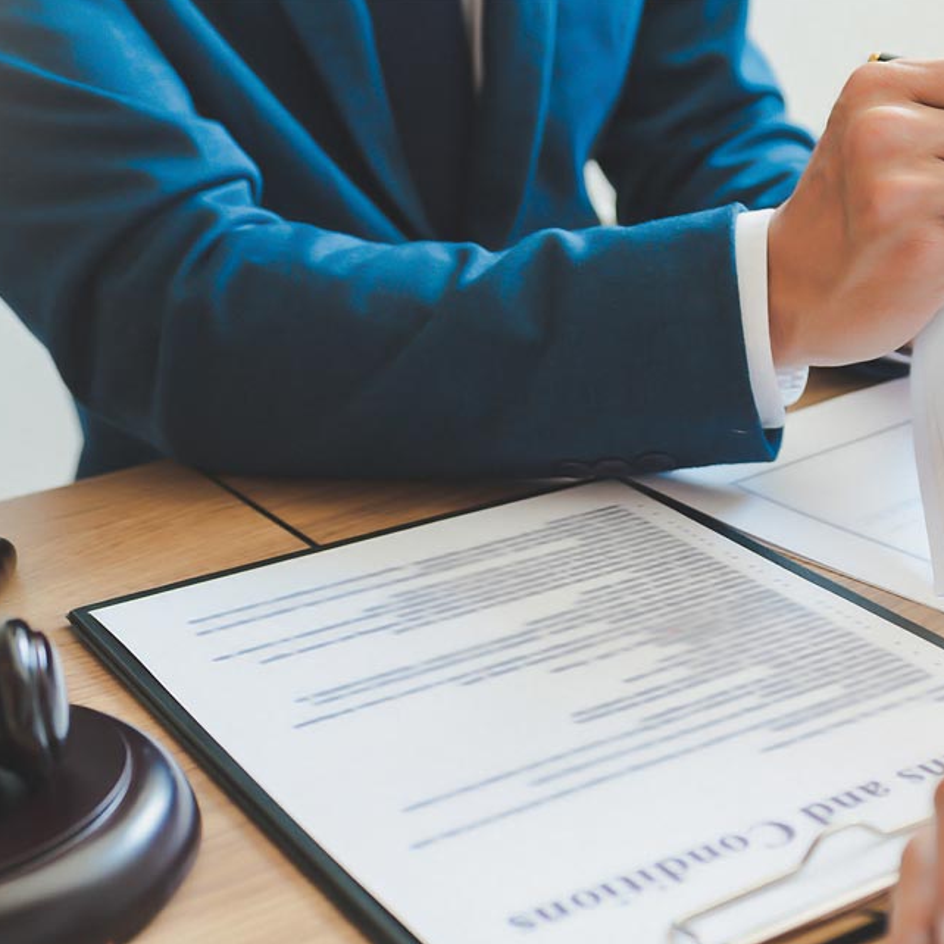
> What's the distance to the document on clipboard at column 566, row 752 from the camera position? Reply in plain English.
The camera is separated from the document on clipboard at column 566, row 752 by 63.8 centimeters.
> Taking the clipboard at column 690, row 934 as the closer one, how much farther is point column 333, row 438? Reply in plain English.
The extra depth of point column 333, row 438 over the clipboard at column 690, row 934 is 32.0 centimeters.
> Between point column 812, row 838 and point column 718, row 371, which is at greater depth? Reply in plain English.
For point column 812, row 838 versus point column 718, row 371, the deeper object is point column 718, row 371.
